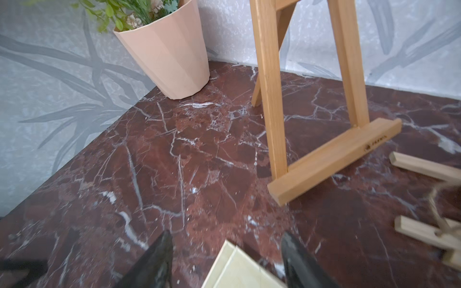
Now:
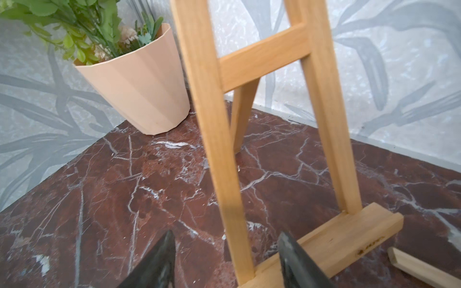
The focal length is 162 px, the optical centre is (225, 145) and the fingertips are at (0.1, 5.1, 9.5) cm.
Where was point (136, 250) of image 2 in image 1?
[184, 179]
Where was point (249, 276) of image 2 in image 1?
[284, 172]
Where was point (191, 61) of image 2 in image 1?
out of view
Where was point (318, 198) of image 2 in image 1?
[332, 129]
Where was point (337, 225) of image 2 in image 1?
[349, 134]
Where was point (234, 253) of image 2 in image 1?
[275, 157]
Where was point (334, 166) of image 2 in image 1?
[350, 90]
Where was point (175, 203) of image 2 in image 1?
[210, 146]
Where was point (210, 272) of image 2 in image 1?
[248, 186]
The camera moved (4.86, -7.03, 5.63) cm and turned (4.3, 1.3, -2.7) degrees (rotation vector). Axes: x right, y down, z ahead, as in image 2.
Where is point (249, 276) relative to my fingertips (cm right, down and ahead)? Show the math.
Match in image 1: (284, 172)
Lens distortion: small, but non-square pixels can throw off triangulation
Depth by eye ~ 16.3 cm
Right of the camera ~ 2.4 cm
Down from the camera ~ 12.3 cm
Offset = (right, down, depth) - fingertips = (2.4, 12.3, 16.3) - (0.1, 5.1, 9.5) = (2.3, 7.2, 6.8) cm
Would the fingertips close on that exact spot? no
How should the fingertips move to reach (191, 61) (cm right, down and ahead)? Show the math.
Match in image 1: out of view, so can't triangulate
Depth by eye ~ 9.1 cm
Right of the camera ~ -1.9 cm
Down from the camera ~ -4.4 cm
Offset = (right, down, depth) - fingertips = (-1.9, -4.4, 9.1) - (0.1, 5.1, 9.5) = (-2.0, -9.5, -0.4) cm
Would the fingertips close on that exact spot? no
